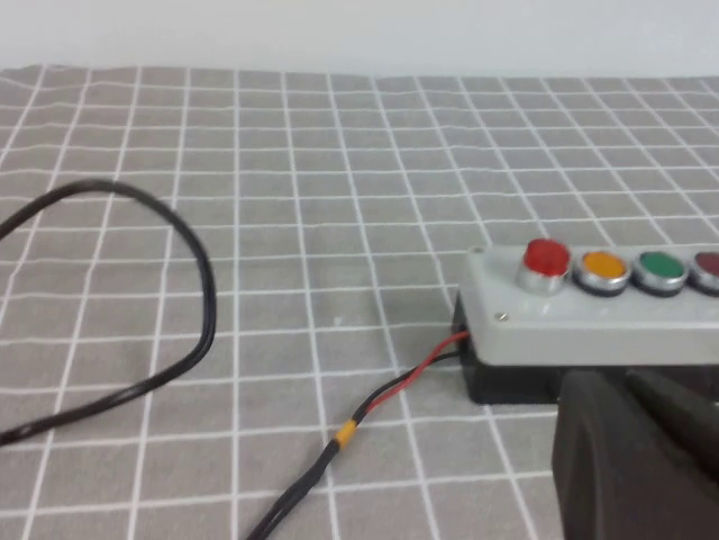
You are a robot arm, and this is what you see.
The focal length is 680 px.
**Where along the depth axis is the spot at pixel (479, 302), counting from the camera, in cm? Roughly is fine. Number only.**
38

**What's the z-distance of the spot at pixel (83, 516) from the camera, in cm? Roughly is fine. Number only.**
33

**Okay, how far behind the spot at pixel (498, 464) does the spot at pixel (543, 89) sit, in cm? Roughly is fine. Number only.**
38

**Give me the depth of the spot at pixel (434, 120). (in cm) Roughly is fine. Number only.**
67

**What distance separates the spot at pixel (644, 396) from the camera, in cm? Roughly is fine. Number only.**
10

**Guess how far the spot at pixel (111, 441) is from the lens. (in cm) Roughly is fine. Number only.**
37

